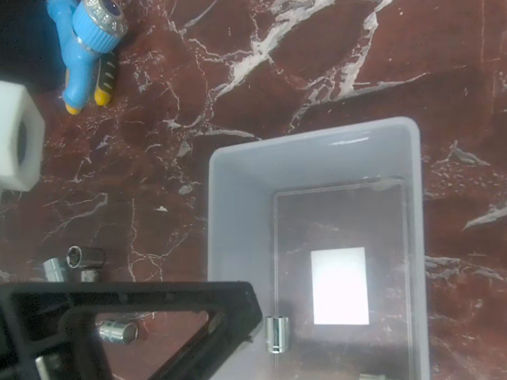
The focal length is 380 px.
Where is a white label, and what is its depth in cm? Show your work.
Location: (339, 273)
Edges: (313, 288), (366, 285)
Apparent size = √((366 - 313)² + (288 - 285)²) = 53 px
Physical size ≈ 3.5 cm
Distance = focal length × physical size / apparent size = 380 × 3.5 / 53 = 25.1 cm
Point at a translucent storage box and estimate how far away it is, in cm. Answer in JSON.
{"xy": [317, 212], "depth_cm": 25.8}
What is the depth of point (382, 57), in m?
0.252
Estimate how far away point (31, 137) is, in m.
0.144
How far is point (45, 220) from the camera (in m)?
0.377
